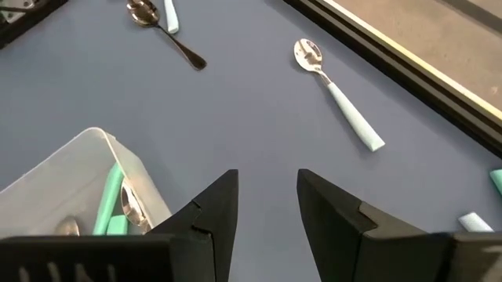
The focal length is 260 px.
Q1. How far off is the dark spoon from the hand's fingertips? Roughly is fine. Write 'skip' for anything that's not in the picture.
A1. Approx. 11 in

Q2. Please state the horizontal and vertical adjustment that aligns the gripper's axis with the loose pale-handled spoon at [337, 94]. Roughly is fine. Write 'skip' for anything that's not in the picture.
A2. Right by 3 in and up by 0 in

